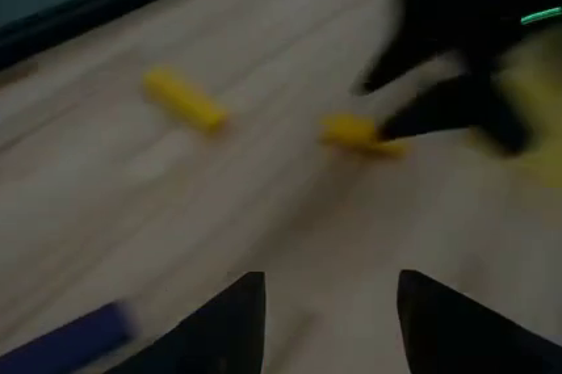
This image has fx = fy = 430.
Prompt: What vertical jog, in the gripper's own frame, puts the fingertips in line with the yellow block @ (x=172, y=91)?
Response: Up by 0.034 m.

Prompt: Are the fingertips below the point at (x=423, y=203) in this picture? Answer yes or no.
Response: Yes.

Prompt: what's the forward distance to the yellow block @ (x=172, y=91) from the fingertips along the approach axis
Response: 0.270 m.

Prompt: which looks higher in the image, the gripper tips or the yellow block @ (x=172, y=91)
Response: The yellow block @ (x=172, y=91).

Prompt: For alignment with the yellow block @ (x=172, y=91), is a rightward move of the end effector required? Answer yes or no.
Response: No.

